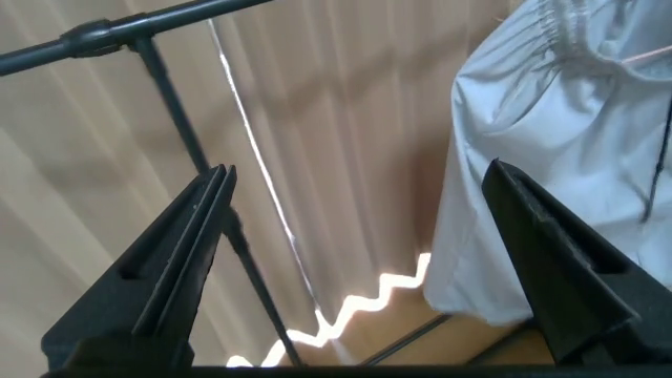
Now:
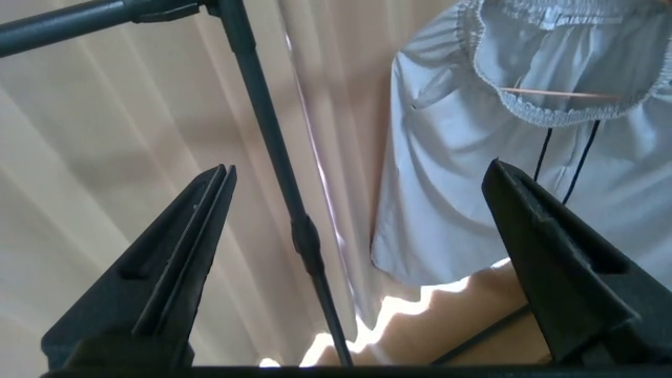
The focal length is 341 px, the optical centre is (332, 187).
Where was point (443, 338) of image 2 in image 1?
[399, 331]
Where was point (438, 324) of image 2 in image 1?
[395, 319]
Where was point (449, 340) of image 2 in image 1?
[404, 333]
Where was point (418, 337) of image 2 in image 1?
[376, 331]
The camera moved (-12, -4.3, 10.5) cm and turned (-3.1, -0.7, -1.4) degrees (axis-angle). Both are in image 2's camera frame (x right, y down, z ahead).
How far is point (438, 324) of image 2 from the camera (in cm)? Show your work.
Match in image 1: (395, 319)
Lens distortion: small
With the camera's turn undone = (395, 319) rotated by (3.1, 0.7, 1.4) degrees = (395, 300)
Parallax in x = 395 − 438 = -43 px
Pixels from centre = 395 − 332 = 63 px
Depth = (focal length × move right − pixels from centre × move ahead) / parallax = (341 × (-12) − 63 × 10.5) / (-43) = (-4092 − 661.5) / (-43) = -4753.5 / (-43) = 110.5 cm
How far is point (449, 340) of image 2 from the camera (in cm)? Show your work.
Match in image 1: (404, 333)
Lens distortion: small
With the camera's turn undone = (404, 333) rotated by (3.1, 0.7, 1.4) degrees = (403, 314)
Parallax in x = 403 − 449 = -46 px
Pixels from centre = 403 − 332 = 71 px
Depth = (focal length × move right − pixels from centre × move ahead) / parallax = (341 × (-12) − 71 × 10.5) / (-46) = (-4092 − 745.5) / (-46) = -4837.5 / (-46) = 105.2 cm
